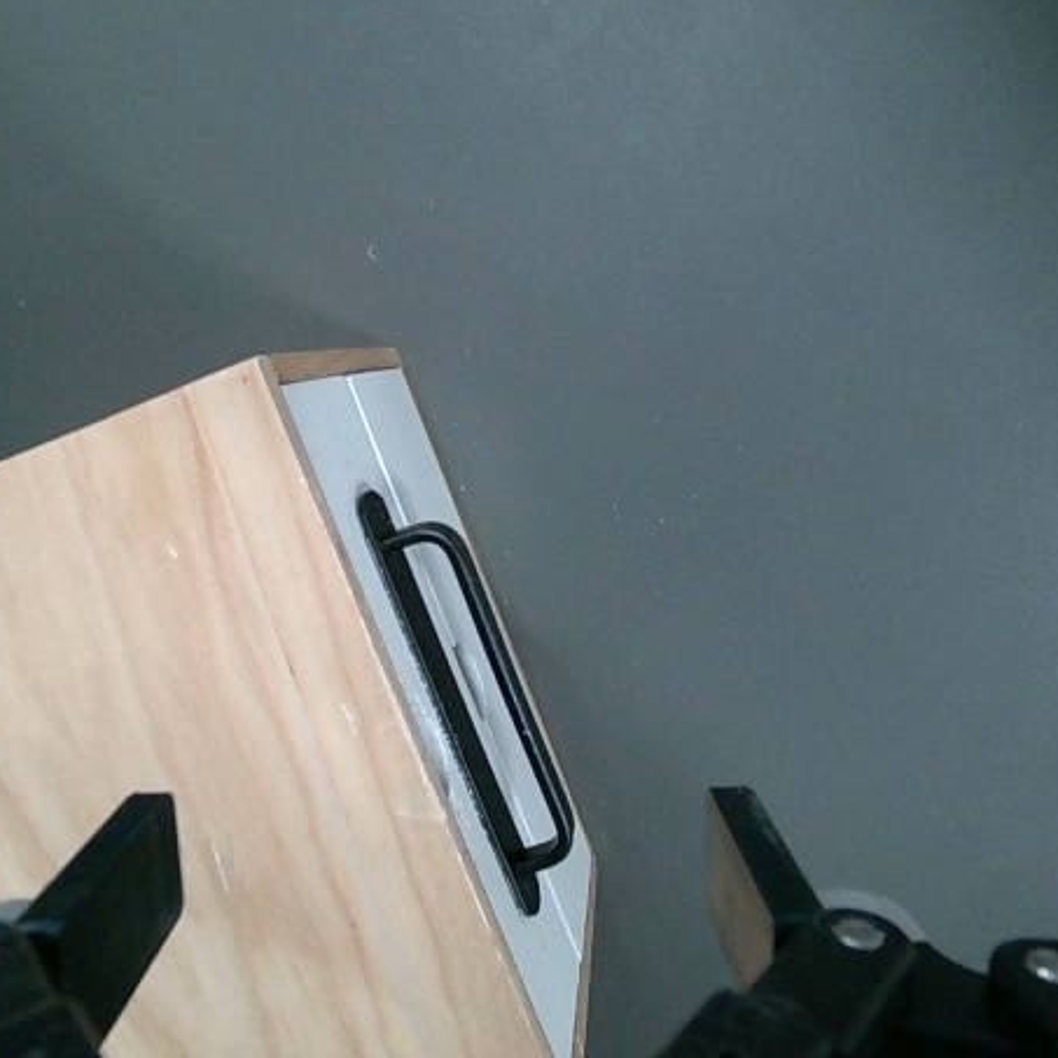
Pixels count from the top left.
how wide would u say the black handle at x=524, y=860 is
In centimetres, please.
about 3.6 cm

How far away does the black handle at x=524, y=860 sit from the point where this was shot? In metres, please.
about 0.409 m

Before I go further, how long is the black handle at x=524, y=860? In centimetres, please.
about 16.7 cm

